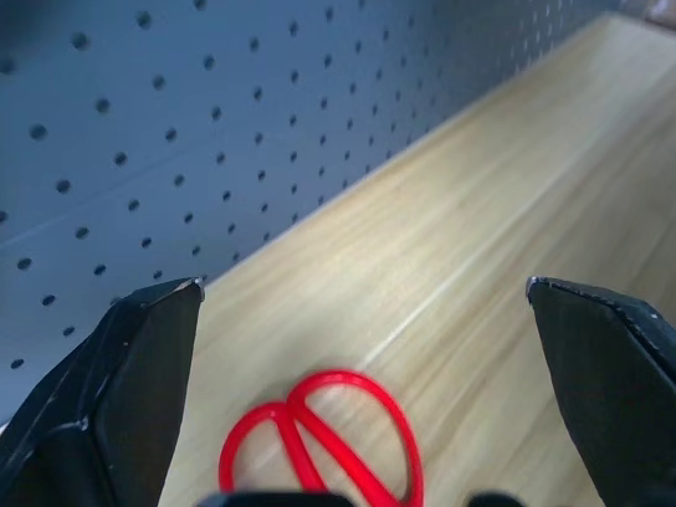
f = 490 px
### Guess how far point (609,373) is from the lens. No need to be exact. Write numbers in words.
Eight centimetres.

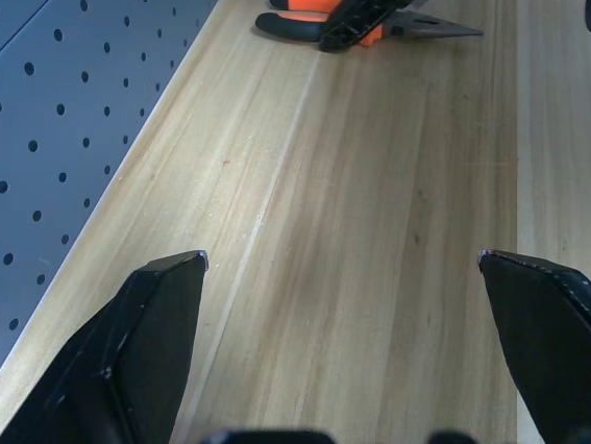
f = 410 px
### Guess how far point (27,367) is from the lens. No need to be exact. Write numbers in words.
Twenty-one centimetres.

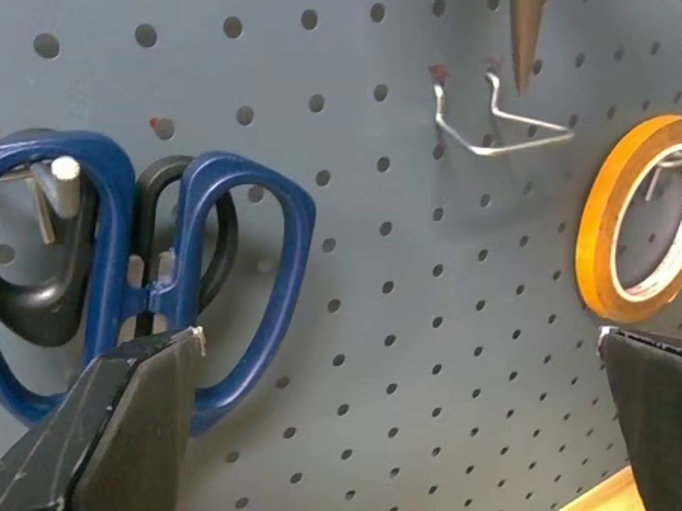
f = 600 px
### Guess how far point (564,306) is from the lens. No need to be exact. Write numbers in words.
Thirty centimetres.

